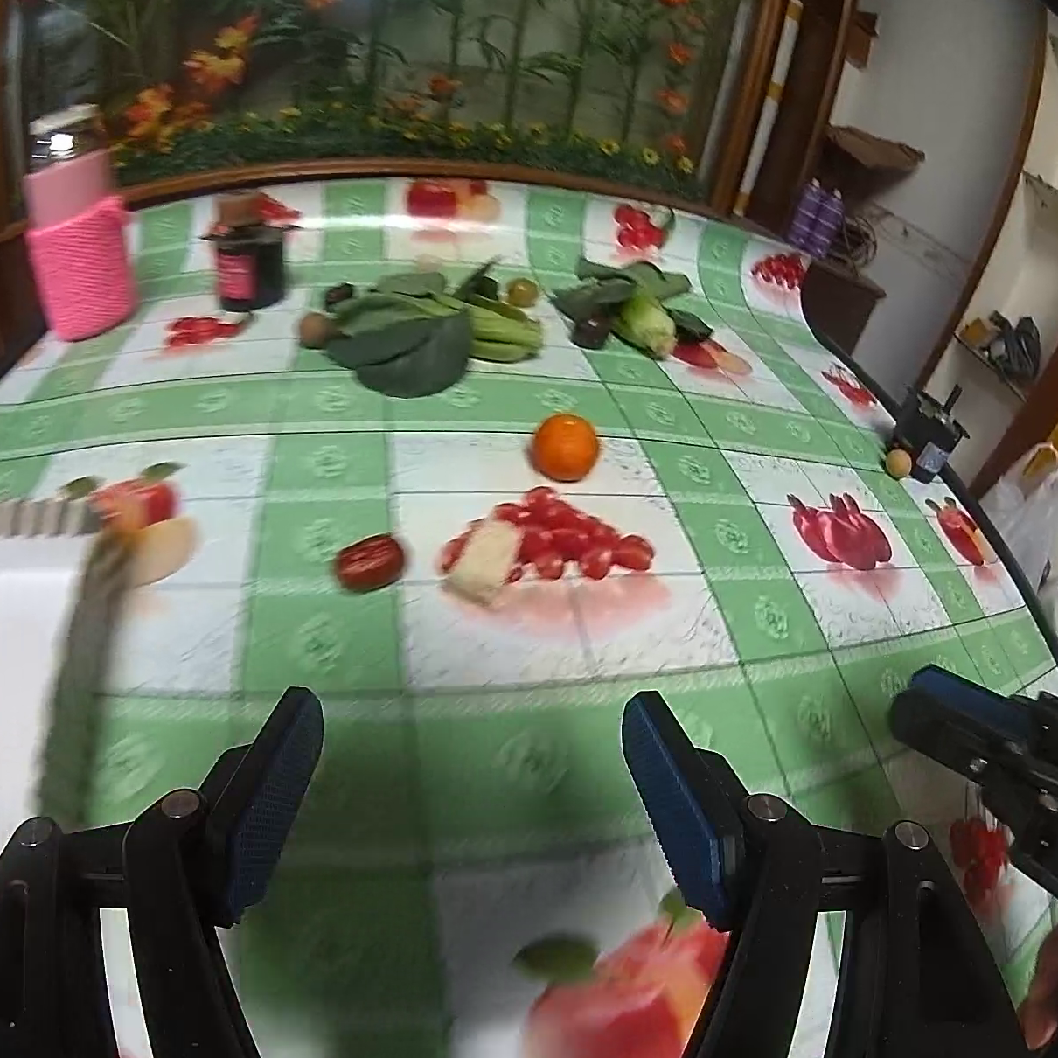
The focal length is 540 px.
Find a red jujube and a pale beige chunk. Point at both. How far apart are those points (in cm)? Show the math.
Red jujube: pixel (371, 563), depth: about 19.5 cm
Pale beige chunk: pixel (484, 560), depth: about 19.1 cm
Difference in the image plane: about 4.1 cm
Depth difference = 19.5 - 19.1 = 0.4 cm
Total distance = sqrt(difference in the image plane^2 + depth difference^2) = sqrt(4.1^2 + 0.4^2) = 4.1 cm
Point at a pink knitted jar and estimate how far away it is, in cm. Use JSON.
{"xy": [80, 261], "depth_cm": 26.2}
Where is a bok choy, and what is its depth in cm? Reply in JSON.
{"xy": [653, 323], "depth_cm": 34.7}
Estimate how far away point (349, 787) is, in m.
0.155
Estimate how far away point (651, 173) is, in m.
1.030
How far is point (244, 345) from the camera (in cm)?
30.9
